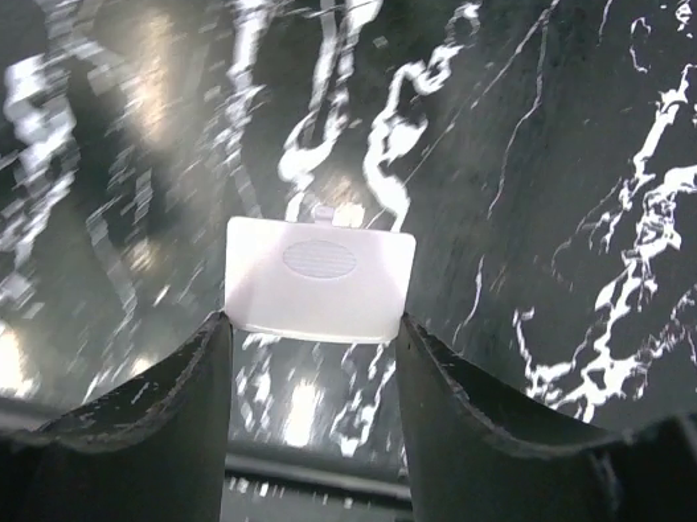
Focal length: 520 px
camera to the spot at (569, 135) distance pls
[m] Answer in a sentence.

From the viewpoint of this photo, the spot at (569, 135) is 0.244 m away.

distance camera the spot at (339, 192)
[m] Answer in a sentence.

The spot at (339, 192) is at a depth of 0.257 m.

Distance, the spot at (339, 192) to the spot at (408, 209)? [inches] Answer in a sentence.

The distance from the spot at (339, 192) to the spot at (408, 209) is 1.4 in.

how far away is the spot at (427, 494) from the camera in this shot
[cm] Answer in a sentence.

The depth of the spot at (427, 494) is 10.2 cm.

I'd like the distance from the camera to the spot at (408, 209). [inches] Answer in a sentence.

The z-distance from the camera to the spot at (408, 209) is 10.2 in.

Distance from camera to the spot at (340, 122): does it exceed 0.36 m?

no

